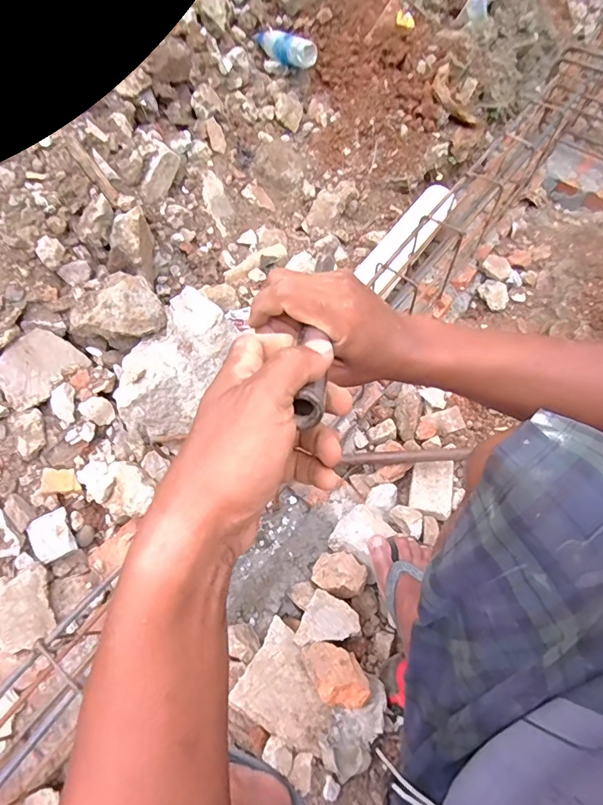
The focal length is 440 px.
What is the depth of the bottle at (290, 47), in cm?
108.1
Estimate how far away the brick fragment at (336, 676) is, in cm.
59.8
